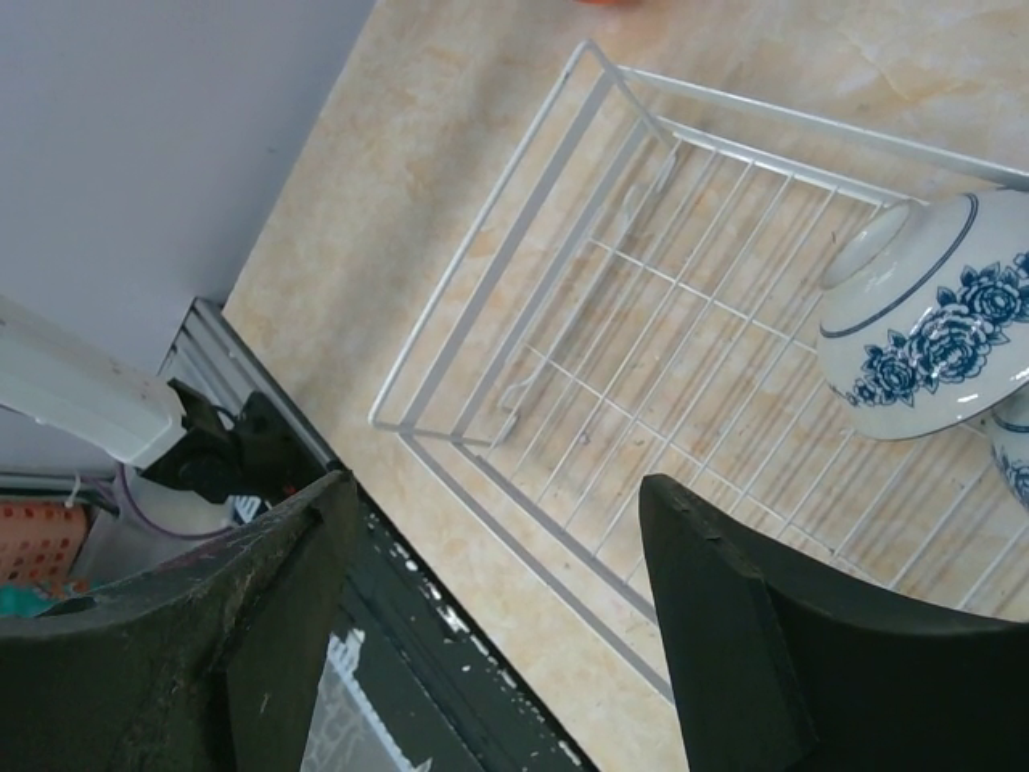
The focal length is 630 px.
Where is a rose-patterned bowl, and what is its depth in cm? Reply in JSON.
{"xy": [923, 333], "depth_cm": 22.6}
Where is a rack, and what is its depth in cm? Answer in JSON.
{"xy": [616, 328], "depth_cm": 45.4}
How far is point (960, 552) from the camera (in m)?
0.318
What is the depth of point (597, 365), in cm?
45.9
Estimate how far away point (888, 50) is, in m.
0.379
